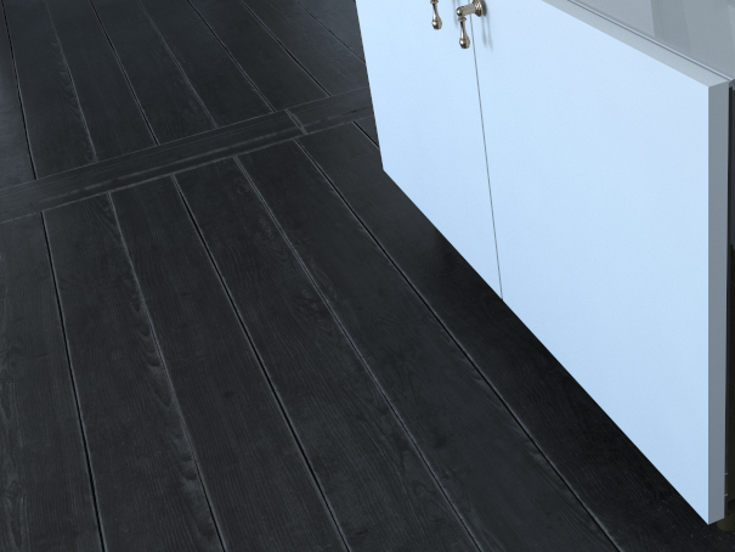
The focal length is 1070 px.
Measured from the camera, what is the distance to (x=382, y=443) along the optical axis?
180 cm

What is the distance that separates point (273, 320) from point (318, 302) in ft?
0.33

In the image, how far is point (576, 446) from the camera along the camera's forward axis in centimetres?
172

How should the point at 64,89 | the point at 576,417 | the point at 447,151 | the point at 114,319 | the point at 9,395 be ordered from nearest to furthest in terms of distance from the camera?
the point at 576,417 → the point at 447,151 → the point at 9,395 → the point at 114,319 → the point at 64,89

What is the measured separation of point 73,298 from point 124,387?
0.39m

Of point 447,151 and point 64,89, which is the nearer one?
point 447,151

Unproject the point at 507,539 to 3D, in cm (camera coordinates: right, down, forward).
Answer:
(20, 38, 158)

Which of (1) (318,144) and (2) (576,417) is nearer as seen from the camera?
(2) (576,417)

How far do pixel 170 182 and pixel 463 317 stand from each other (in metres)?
1.04

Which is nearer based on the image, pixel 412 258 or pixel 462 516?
pixel 462 516

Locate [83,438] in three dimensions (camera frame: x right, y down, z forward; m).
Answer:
(-0.51, 0.29, 1.95)

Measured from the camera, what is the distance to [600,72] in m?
1.27

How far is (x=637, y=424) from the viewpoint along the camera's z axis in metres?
1.50

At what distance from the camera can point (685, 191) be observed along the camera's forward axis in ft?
3.86

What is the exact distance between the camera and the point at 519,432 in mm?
1771

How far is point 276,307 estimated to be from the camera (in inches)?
86.6

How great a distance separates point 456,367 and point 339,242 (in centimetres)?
55

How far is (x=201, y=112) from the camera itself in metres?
3.14

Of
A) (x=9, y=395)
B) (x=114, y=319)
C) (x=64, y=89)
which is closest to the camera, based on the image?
(x=9, y=395)

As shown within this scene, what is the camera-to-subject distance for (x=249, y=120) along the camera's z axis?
3030mm

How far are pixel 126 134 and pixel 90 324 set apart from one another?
0.99 m

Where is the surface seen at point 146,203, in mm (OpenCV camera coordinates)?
(-557, -183, 2693)

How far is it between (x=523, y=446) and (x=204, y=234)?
1063 millimetres
